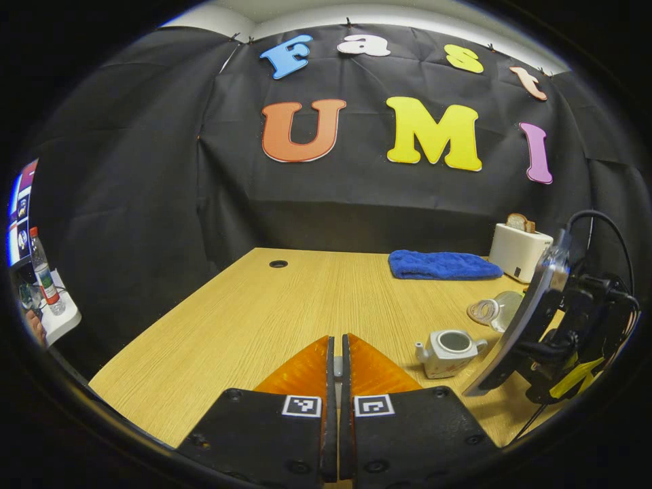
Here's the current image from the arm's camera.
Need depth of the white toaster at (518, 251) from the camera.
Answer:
16.6 in.
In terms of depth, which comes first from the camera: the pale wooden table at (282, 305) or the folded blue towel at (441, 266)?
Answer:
The pale wooden table.
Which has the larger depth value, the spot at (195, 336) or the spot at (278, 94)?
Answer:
The spot at (278, 94).
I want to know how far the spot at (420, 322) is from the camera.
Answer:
12.6 in.
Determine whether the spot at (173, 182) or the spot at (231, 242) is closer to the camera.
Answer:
The spot at (173, 182).
